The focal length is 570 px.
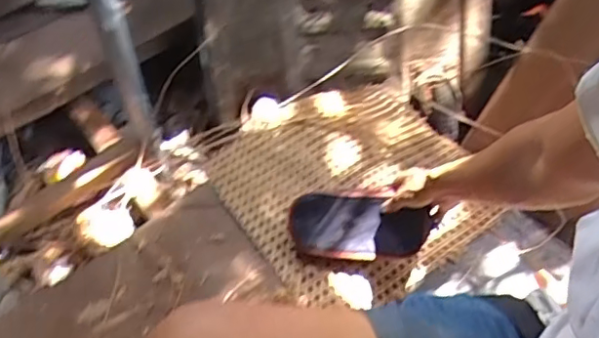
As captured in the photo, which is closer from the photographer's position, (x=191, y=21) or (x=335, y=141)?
(x=335, y=141)

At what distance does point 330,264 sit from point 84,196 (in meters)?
0.567

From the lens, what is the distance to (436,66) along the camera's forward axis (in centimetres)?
126.6

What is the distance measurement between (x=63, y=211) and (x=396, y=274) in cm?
69.3

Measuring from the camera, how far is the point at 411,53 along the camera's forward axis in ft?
4.250

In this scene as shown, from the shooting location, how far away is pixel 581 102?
36.5cm

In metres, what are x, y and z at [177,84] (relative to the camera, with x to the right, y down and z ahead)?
(-0.283, -0.195, 1.328)

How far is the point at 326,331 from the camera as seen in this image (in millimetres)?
446

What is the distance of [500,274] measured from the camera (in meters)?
0.935

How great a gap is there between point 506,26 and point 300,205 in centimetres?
102.9

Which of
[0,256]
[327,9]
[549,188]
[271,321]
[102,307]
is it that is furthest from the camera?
[327,9]

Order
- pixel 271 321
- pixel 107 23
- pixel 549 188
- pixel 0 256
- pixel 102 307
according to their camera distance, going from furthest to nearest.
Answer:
pixel 0 256 → pixel 107 23 → pixel 102 307 → pixel 549 188 → pixel 271 321

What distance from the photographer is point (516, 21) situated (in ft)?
5.378

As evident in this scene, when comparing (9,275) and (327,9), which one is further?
(327,9)

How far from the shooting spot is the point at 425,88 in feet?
4.050

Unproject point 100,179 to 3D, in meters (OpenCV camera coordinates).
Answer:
(-0.412, 0.021, 1.192)

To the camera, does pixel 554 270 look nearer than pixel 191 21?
Yes

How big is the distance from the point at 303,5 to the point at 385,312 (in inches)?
34.26

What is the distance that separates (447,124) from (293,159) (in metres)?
0.322

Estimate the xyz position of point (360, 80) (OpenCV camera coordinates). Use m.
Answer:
(0.131, -0.189, 1.234)

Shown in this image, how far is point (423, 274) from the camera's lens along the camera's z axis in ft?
3.070

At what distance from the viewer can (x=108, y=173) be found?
3.925 feet

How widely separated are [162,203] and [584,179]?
0.855m
